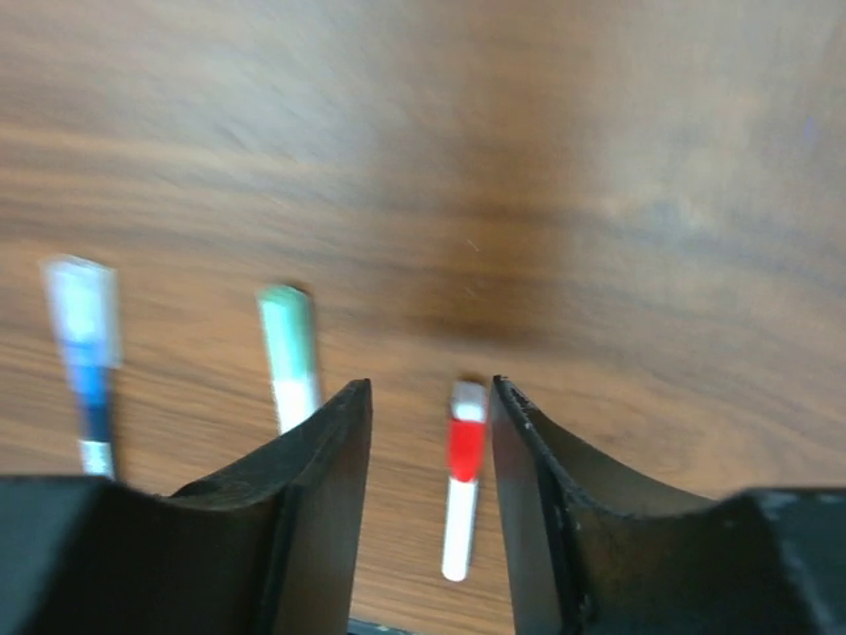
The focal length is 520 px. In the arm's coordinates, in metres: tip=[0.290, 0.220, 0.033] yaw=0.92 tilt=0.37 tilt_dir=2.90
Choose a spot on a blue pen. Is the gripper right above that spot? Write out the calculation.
Blue pen: at (81, 285)
Spot straight below the gripper: (440, 345)
Error right in the image ~ -0.120 m
Error up in the image ~ 0.016 m
Image right, in the arm's axes = (cos(yaw), sin(yaw)) = (cos(0.92), sin(0.92)) = (0.606, 0.796)
Image up, in the arm's axes = (-sin(yaw), cos(yaw)) = (-0.796, 0.606)
Move = error right * image right + error up * image up = -0.120 * (0.606, 0.796) + 0.016 * (-0.796, 0.606) = (-0.085, -0.086) m
Target = tip + move = (0.290, 0.220) + (-0.085, -0.086) = (0.205, 0.134) m
Distance to move = sqrt((-0.085)**2 + (-0.086)**2) = 0.121 m
Lined up (within 0.02 m)? 0.121 >= 0.02, so no
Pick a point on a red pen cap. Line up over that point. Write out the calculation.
Red pen cap: at (468, 393)
Spot straight below the gripper: (440, 345)
Error right in the image ~ 0.010 m
Error up in the image ~ -0.016 m
Image right, in the arm's axes = (cos(yaw), sin(yaw)) = (cos(0.92), sin(0.92)) = (0.606, 0.796)
Image up, in the arm's axes = (-sin(yaw), cos(yaw)) = (-0.796, 0.606)
Move = error right * image right + error up * image up = 0.010 * (0.606, 0.796) + (-0.016) * (-0.796, 0.606) = (0.019, -0.002) m
Target = tip + move = (0.290, 0.220) + (0.019, -0.002) = (0.309, 0.218) m
Distance to move = sqrt(0.019**2 + (-0.002)**2) = 0.019 m
Lined up before moving (within 0.02 m)? 0.019 < 0.02, so yes
